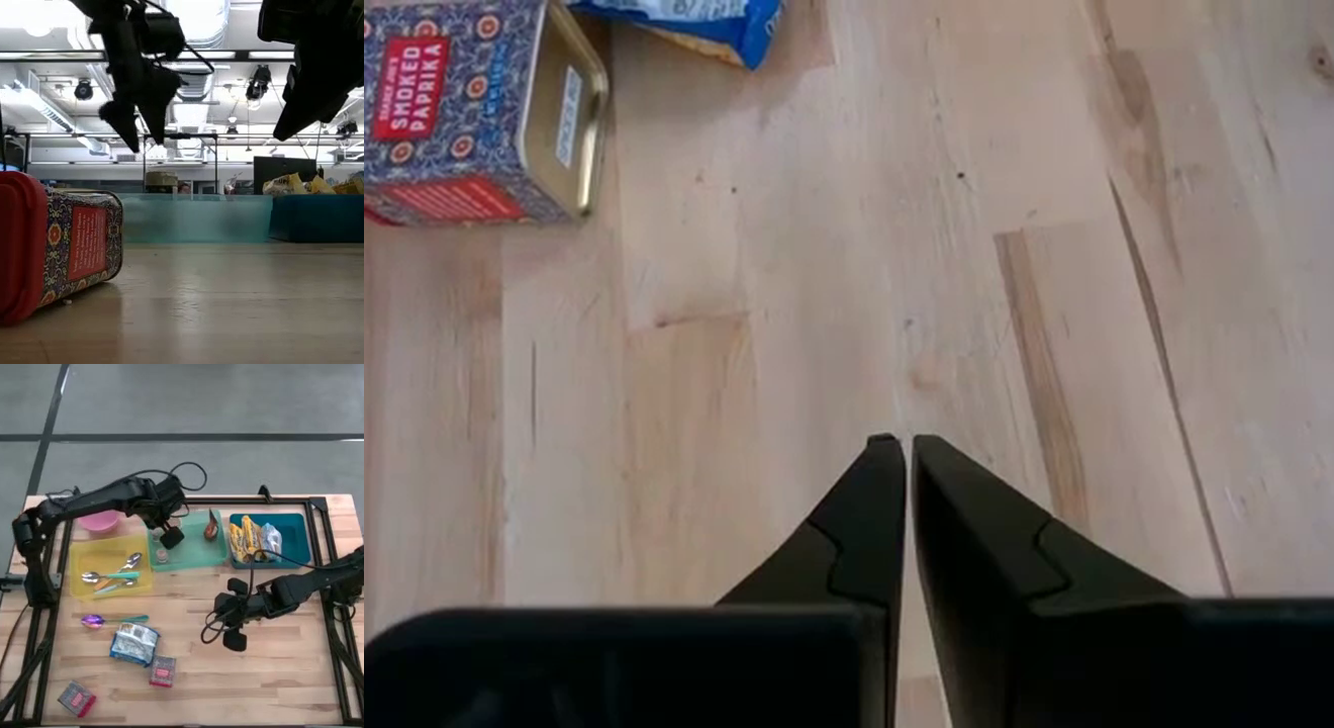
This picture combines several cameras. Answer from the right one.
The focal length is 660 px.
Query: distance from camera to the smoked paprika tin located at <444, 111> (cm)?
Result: 20.9 cm.
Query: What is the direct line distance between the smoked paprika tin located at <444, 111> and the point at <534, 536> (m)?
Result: 0.140 m.
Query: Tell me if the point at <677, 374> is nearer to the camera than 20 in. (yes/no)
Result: Yes.
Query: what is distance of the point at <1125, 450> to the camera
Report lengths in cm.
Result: 20.5 cm.
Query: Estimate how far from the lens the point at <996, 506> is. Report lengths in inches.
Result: 3.2 in.
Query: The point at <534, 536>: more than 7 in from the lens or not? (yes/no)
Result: Yes.
